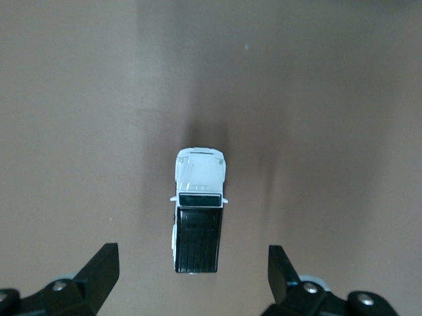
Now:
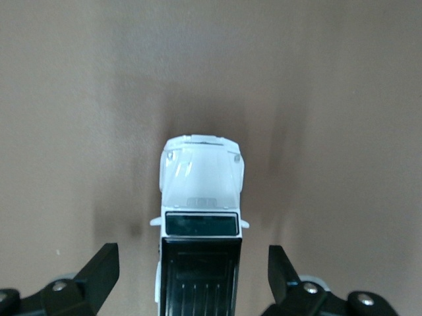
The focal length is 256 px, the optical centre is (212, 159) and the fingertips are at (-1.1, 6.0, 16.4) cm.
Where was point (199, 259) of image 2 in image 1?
[198, 219]
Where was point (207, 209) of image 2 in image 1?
[203, 192]
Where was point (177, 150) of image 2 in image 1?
[185, 157]
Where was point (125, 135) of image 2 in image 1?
[153, 146]
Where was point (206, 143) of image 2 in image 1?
[203, 152]
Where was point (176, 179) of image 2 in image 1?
[185, 174]
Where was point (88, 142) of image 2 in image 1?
[129, 151]
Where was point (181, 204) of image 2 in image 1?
[188, 188]
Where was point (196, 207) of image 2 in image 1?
[196, 190]
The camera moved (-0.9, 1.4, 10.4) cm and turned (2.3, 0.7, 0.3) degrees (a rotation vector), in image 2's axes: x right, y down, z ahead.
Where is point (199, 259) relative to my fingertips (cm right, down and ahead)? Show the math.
Same point in image 1: (198, 219)
Lens distortion: small
Without the rotation = (198, 219) rotated by (-2.3, -0.7, -0.3) degrees = (195, 230)
Disparity in y = 230 - 259 = -29 px
Pixels from centre = 230 - 159 = 71 px
Depth = (focal length · move down - pixels from centre · move ahead) / disparity = (256 · 1.4 - 71 · 10.4) / (-29) = (358.4 - 738.4) / (-29) = -380 / (-29) = 13.1 cm
Right of the camera = (x - centre x) · depth / focal length = (199 - 212) · 13.1 / 256 = -0.7 cm
Down from the camera = (y - centre y) · depth / focal length = (259 - 159) · 13.1 / 256 = 5.1 cm
Offset = (right, down, depth) - fingertips = (-0.7, 5.1, 13.1) - (-1.1, 6.0, 16.4) = (0.4, -0.9, -3.3) cm
Is that point where the fingertips would close? maybe
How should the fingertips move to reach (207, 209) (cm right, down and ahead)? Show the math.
Same point in image 1: (203, 192)
Lens distortion: small
Without the rotation = (203, 192) rotated by (-2.3, -0.7, -0.3) degrees = (200, 203)
Disparity in x = 200 - 207 = -7 px, too small to triangulate
Estimated depth ≈ 14.6 cm
Right of the camera = (x - centre x) · depth / focal length = (207 - 212) · 14.6 / 256 = -0.3 cm
Down from the camera = (y - centre y) · depth / focal length = (209 - 159) · 14.6 / 256 = 2.9 cm
Offset = (right, down, depth) - fingertips = (-0.3, 2.9, 14.6) - (-1.1, 6.0, 16.4) = (0.8, -3.1, -1.8) cm
Is that point where the fingertips would close? no
